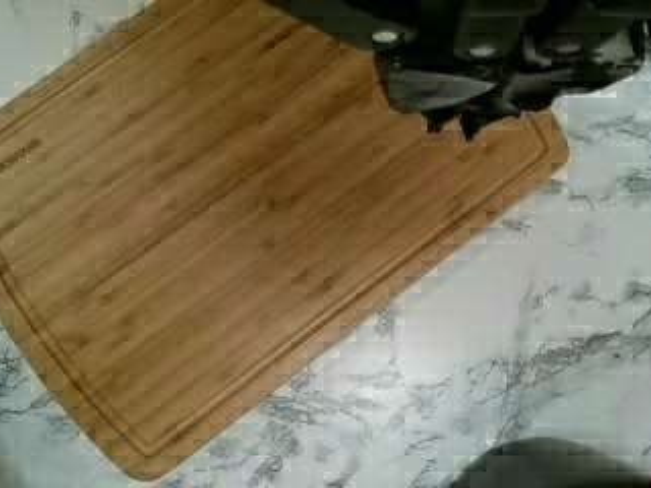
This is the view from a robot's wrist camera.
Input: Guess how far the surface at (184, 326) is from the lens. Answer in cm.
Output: 45.1
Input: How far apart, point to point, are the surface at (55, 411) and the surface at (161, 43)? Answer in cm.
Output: 28.2
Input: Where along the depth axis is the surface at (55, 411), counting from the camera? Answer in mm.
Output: 448
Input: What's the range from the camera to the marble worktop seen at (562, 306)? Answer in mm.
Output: 460
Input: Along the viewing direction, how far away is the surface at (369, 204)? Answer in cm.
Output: 46.2
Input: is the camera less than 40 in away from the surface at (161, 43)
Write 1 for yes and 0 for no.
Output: 1
